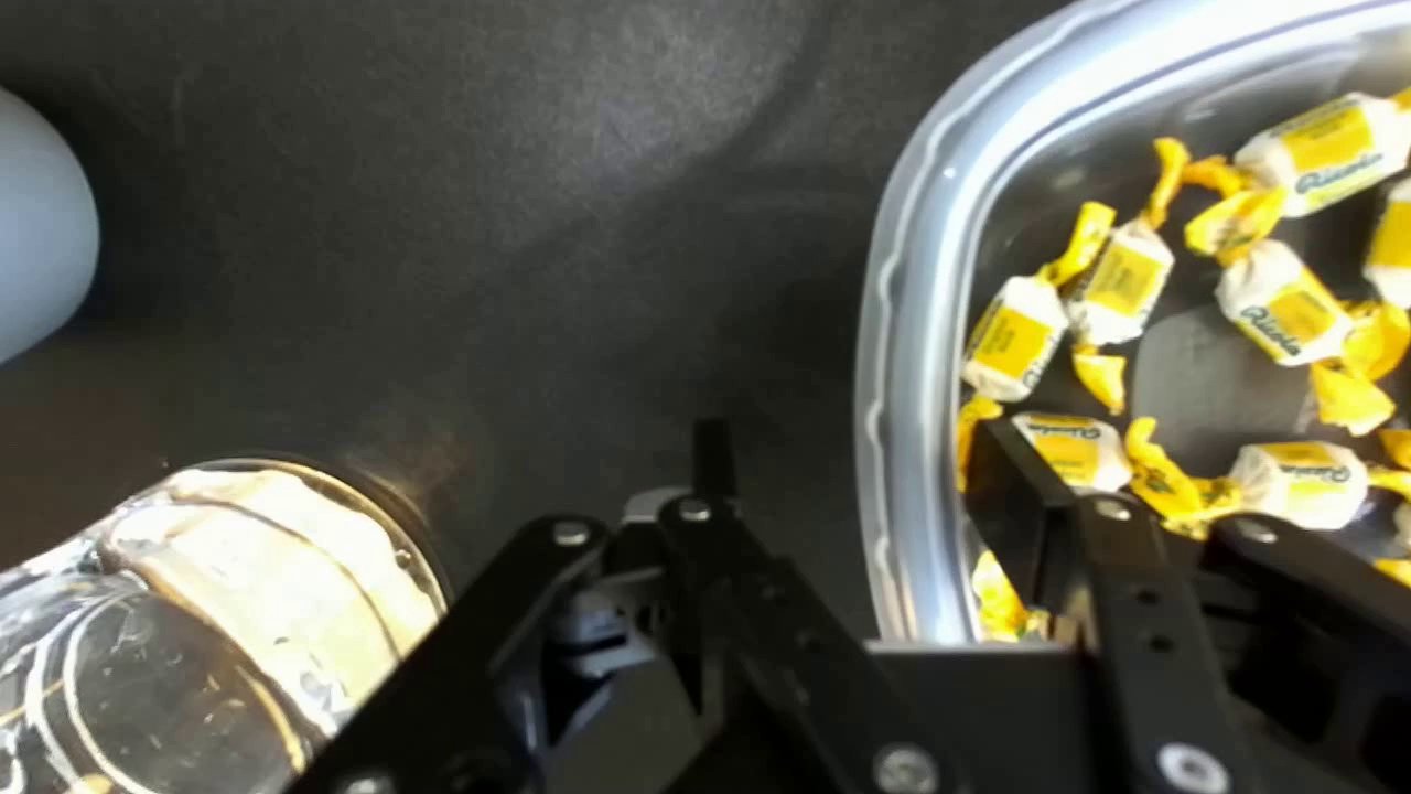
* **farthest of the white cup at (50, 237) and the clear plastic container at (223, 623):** the white cup
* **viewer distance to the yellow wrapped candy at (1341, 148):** 15.0 cm
